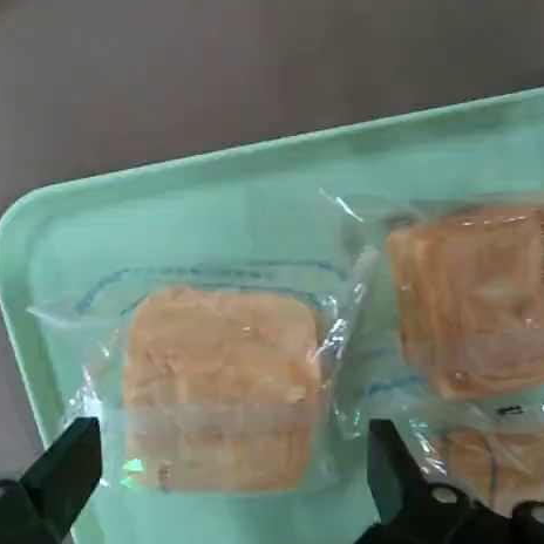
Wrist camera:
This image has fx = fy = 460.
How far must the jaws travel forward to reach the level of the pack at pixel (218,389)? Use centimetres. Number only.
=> 1.7
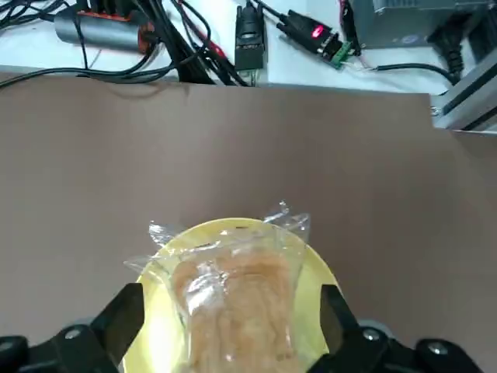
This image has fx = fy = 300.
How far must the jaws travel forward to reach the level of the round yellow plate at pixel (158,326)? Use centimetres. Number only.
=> 9.4
